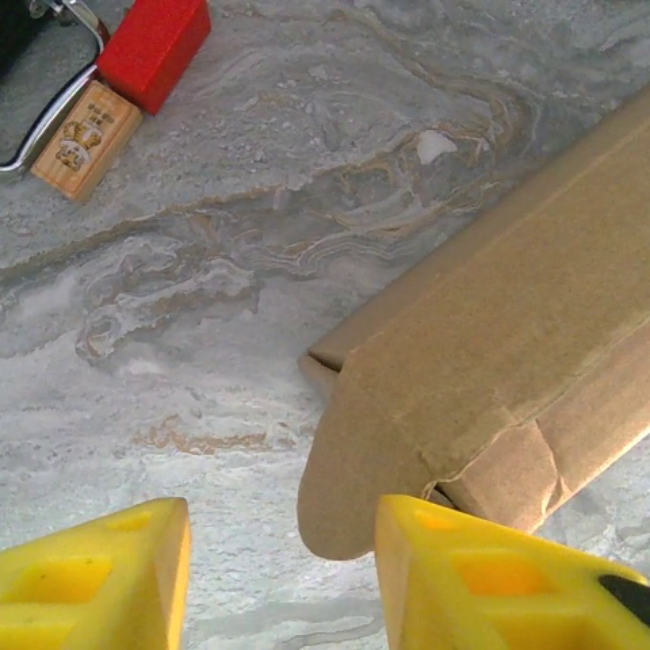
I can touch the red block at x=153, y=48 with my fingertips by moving 6.3 cm left, 8.3 cm up and 22.9 cm forward.
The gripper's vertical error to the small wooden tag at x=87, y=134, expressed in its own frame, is 4.2 cm up.
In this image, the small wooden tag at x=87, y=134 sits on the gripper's left.
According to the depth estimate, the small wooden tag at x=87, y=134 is 27.9 cm from the camera.
